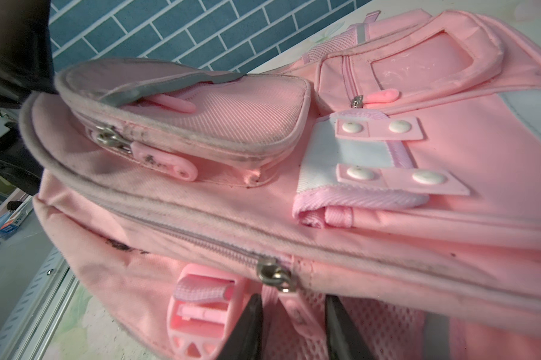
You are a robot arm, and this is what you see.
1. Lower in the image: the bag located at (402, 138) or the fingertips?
The fingertips are lower in the image.
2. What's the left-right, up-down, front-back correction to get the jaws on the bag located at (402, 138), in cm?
7.7 cm right, 5.4 cm up and 7.4 cm forward from the fingertips.
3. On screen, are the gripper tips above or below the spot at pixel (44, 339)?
The gripper tips appear above the spot at pixel (44, 339) in the picture.
